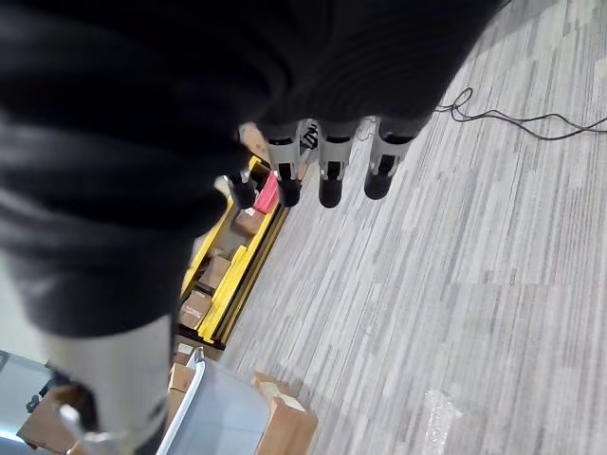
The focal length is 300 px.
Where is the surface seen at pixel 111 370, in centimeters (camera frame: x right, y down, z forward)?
(-5.2, 3.7, 8.6)

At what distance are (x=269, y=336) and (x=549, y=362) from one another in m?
1.442

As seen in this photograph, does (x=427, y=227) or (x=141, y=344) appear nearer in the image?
(x=141, y=344)

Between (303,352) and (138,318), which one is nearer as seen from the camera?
(138,318)

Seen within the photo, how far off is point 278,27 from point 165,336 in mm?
89

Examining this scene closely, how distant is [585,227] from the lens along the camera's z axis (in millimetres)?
649

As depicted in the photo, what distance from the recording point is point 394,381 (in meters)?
0.887

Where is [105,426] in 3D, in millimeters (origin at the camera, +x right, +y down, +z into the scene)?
(-61, 61, 98)

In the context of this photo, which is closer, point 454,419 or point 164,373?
point 164,373

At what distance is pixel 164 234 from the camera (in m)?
0.074

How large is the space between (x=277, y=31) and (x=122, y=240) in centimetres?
5.9

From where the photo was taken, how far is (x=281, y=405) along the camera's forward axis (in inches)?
42.82

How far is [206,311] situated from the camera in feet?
8.226

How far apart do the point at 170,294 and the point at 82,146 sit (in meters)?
0.043

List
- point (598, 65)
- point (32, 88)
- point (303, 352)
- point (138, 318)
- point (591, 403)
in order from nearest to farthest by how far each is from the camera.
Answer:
point (32, 88) → point (138, 318) → point (591, 403) → point (598, 65) → point (303, 352)

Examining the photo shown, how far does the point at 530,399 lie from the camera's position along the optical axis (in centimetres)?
58.5

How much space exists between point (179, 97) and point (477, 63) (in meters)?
1.674

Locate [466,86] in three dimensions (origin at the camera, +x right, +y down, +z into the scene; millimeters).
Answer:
(761, -668, 1303)

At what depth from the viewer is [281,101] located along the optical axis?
0.291 feet

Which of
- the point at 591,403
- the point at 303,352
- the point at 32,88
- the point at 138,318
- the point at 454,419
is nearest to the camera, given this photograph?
the point at 32,88

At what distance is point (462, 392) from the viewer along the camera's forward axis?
70.6 centimetres

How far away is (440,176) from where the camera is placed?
116.2cm

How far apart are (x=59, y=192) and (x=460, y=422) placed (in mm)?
860
